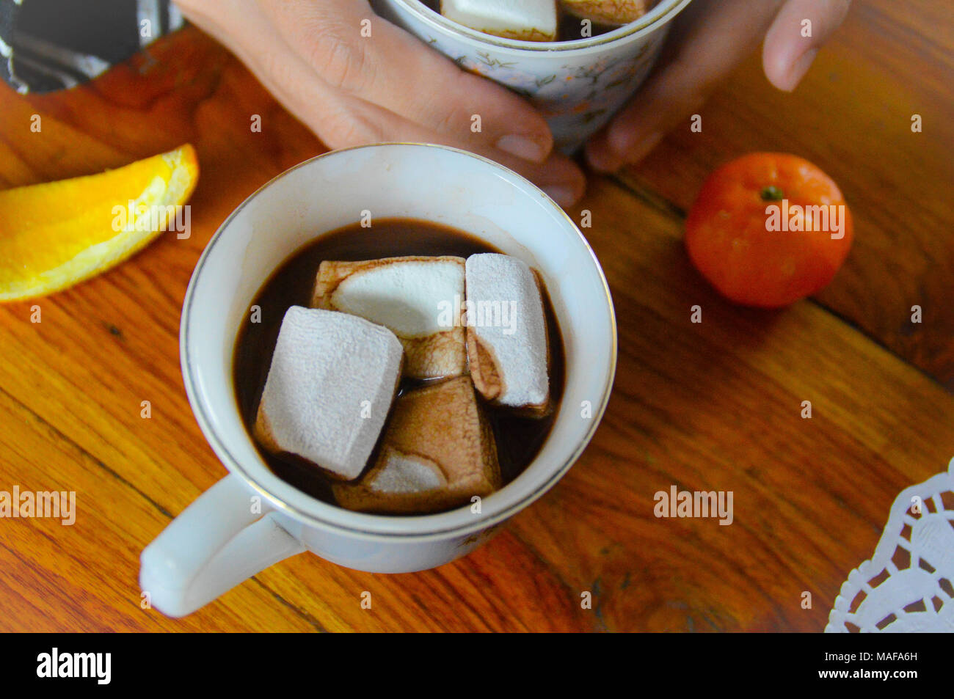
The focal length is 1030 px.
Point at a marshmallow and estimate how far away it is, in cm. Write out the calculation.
Position in the image: (328, 390)
Endpoints: (313, 463), (346, 315)
Size in pixels = √((346 − 313)² + (463 − 315)²) = 152 px
Real size ≈ 3.0 cm
Depth = focal length × real size ÷ size in pixels = 1030 × 3.0 ÷ 152 = 20.3 cm
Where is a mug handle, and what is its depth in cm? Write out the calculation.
Position in the image: (212, 549)
Endpoints: (145, 593), (273, 510)
Size in pixels = √((273 − 145)² + (593 − 510)²) = 153 px
Real size ≈ 2.8 cm
Depth = focal length × real size ÷ size in pixels = 1030 × 2.8 ÷ 153 = 18.8 cm
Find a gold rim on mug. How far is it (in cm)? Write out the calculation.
Position in the image: (362, 515)
Endpoints: (183, 362), (595, 423)
Size in pixels = √((595 − 183)² + (423 − 362)²) = 416 px
Real size ≈ 7.7 cm
Depth = focal length × real size ÷ size in pixels = 1030 × 7.7 ÷ 416 = 19.1 cm
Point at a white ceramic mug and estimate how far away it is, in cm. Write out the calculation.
Position in the image: (227, 299)
Endpoints: (158, 609), (521, 177)
Size in pixels = √((521 − 158)² + (609 − 177)²) = 564 px
Real size ≈ 11.5 cm
Depth = focal length × real size ÷ size in pixels = 1030 × 11.5 ÷ 564 = 21.0 cm
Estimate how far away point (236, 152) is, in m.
0.284
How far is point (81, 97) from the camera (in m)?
0.287
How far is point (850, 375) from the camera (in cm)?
27.1
